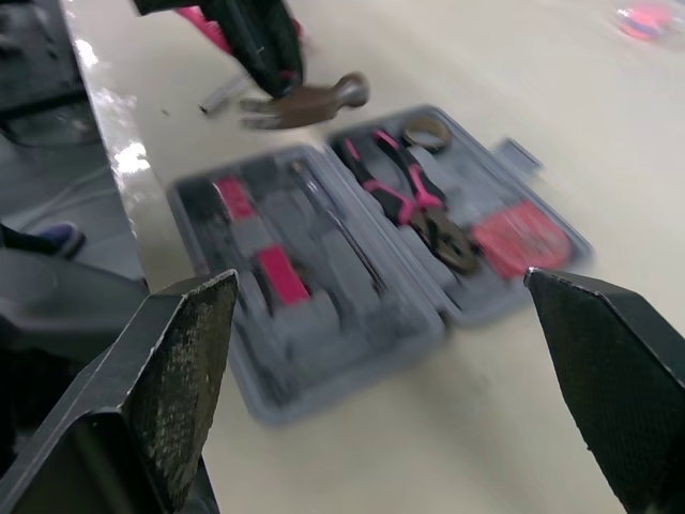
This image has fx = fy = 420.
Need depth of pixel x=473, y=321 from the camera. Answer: about 25.5 cm
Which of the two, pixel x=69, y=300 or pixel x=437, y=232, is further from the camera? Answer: pixel x=69, y=300
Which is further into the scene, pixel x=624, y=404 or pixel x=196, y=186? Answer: pixel x=196, y=186
